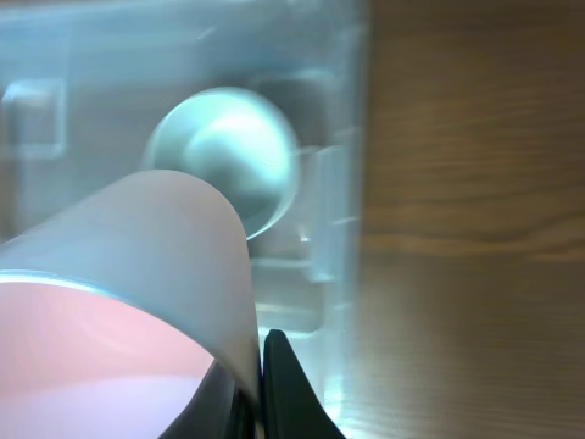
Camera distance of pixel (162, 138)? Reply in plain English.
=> Seen from the camera, pixel (162, 138) lies at a depth of 12.2 inches.
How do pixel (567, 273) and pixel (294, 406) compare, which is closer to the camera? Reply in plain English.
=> Of pixel (294, 406) and pixel (567, 273), the one nearer the lens is pixel (294, 406).
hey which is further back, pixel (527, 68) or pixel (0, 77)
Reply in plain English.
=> In terms of distance to the camera, between pixel (527, 68) and pixel (0, 77) the larger belongs to pixel (0, 77).
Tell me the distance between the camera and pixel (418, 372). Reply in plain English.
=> Measured from the camera, pixel (418, 372) is 14.4 inches away.
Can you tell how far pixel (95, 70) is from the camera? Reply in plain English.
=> The distance between the camera and pixel (95, 70) comes out to 15.2 inches.
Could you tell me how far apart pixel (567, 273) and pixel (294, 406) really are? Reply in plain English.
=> The vector from pixel (567, 273) to pixel (294, 406) has a length of 14.1 inches.
